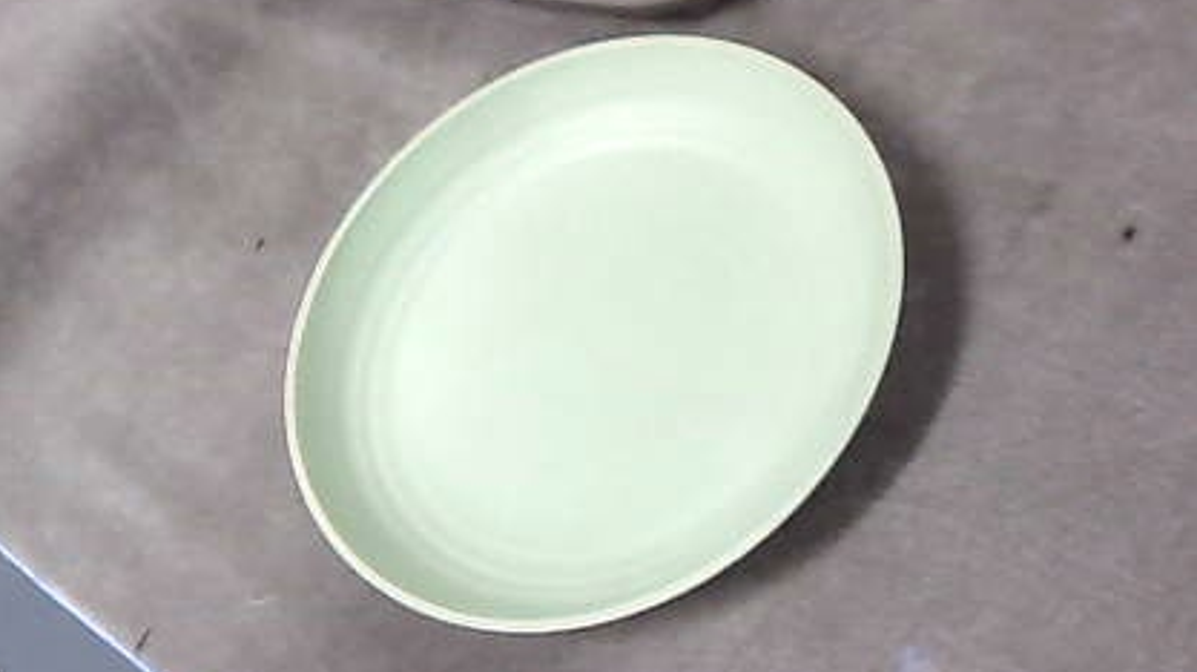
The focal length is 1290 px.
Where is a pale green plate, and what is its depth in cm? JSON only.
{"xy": [598, 320], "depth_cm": 39.9}
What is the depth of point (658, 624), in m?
0.356
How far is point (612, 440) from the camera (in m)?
0.380
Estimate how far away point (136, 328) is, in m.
0.500
